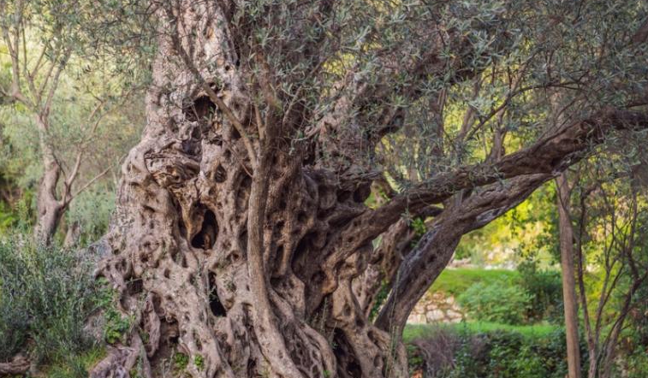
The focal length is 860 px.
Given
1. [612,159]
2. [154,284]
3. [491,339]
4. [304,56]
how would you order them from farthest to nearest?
[491,339] → [612,159] → [154,284] → [304,56]

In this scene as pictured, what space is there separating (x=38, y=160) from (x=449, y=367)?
13.1 m

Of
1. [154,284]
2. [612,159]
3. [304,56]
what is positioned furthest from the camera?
[612,159]

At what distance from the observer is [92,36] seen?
8.39 metres

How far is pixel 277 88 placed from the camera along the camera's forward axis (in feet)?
27.3

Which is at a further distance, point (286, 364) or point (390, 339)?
point (390, 339)

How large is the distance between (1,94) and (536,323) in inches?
610

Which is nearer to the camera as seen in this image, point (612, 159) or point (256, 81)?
point (256, 81)

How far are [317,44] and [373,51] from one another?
0.56m

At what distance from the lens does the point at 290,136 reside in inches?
369

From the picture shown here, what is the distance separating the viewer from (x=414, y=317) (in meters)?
26.8

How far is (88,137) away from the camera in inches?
641

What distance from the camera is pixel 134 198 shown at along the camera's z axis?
10.6 meters

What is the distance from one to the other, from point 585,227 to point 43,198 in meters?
10.5

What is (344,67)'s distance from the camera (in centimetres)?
1008

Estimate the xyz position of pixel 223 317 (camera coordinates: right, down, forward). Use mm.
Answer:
(-1151, 1480, 9868)

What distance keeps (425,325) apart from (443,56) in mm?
14033

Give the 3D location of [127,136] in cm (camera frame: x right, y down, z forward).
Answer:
(-420, -112, 1827)

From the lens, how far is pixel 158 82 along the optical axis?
417 inches

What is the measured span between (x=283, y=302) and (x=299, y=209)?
1135 millimetres

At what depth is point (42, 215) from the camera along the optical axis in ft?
49.7

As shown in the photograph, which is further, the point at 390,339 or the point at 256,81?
the point at 390,339

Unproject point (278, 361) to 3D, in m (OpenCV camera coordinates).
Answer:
(-0.50, 1.91, 9.53)
